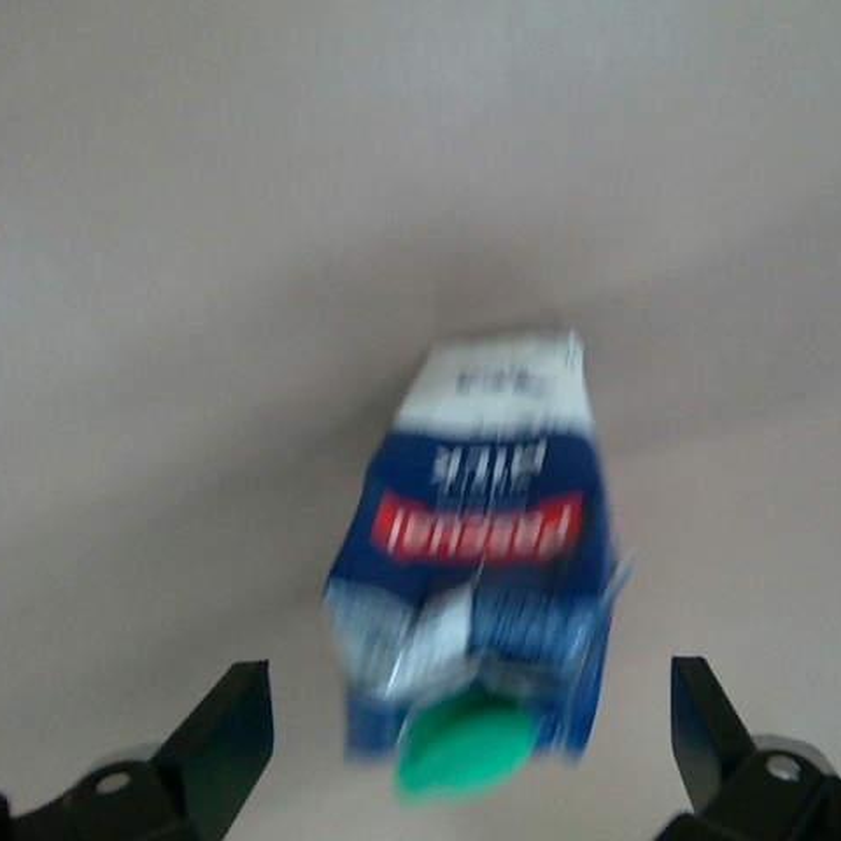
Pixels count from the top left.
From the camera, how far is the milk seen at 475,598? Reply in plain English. 0.15 m.
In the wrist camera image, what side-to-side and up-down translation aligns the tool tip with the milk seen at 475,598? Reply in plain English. Slide 0.00 m right and 0.02 m up.
